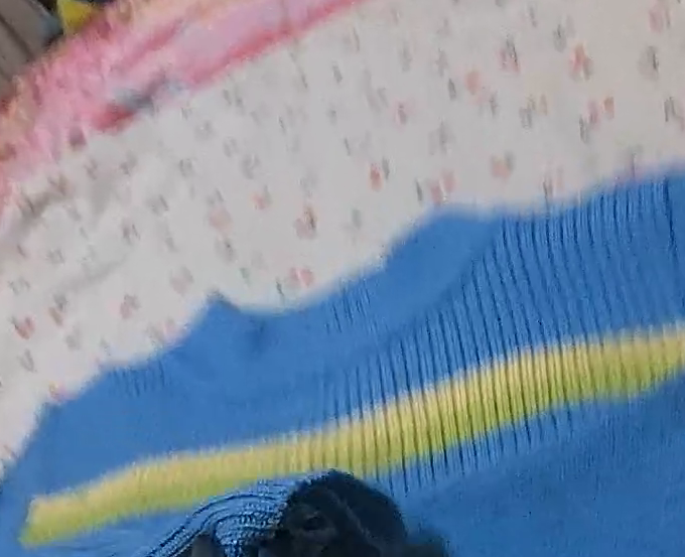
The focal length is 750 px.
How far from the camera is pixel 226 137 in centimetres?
50.7

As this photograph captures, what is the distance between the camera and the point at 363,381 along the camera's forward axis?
26.2cm

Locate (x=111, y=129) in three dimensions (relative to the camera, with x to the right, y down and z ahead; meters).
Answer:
(-0.201, -0.136, 0.638)

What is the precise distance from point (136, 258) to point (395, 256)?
0.734ft

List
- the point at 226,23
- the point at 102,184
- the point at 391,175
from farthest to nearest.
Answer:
the point at 226,23
the point at 102,184
the point at 391,175

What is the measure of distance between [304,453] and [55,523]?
0.137 metres

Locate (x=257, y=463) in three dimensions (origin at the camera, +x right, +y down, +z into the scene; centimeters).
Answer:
(-3.0, 6.7, 26.4)

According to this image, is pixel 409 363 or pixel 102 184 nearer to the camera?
pixel 409 363

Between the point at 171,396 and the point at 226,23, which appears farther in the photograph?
the point at 226,23

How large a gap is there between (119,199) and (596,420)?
42.5 centimetres

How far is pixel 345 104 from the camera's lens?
446mm

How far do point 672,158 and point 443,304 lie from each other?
0.107 metres

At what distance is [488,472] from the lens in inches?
7.83

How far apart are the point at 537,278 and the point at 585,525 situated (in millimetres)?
93

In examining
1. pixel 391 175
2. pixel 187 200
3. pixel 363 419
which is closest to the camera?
pixel 363 419

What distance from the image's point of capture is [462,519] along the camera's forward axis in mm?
197

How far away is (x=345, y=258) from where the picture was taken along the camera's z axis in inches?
13.67

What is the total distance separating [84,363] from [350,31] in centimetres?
28.8

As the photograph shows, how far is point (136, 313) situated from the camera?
41.2 cm

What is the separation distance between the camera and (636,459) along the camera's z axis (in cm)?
17.5

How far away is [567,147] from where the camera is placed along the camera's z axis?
0.306 metres

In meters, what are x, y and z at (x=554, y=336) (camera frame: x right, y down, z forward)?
(0.066, 0.017, 0.228)

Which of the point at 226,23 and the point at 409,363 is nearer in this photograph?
the point at 409,363
